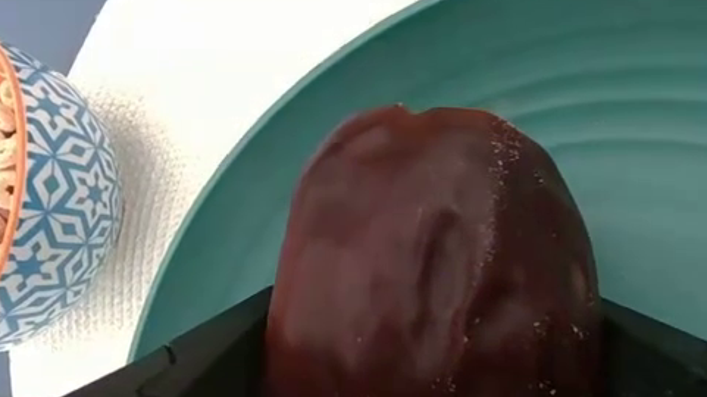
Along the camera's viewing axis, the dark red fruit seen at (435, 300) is 0.068 meters out.
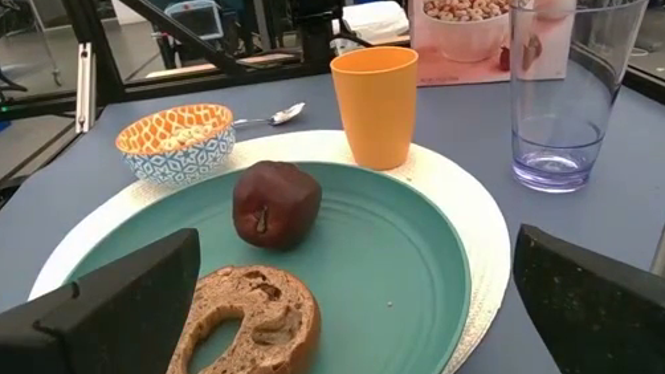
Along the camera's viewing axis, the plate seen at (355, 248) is 0.315 meters out.
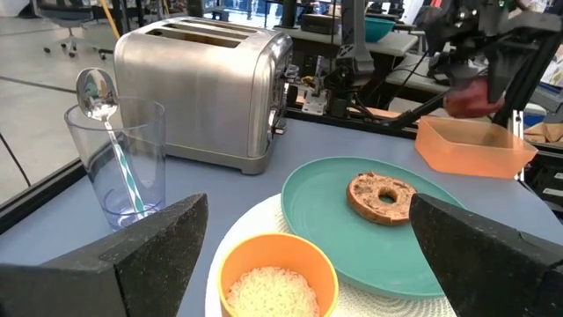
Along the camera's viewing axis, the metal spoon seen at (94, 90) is 0.271 meters out.
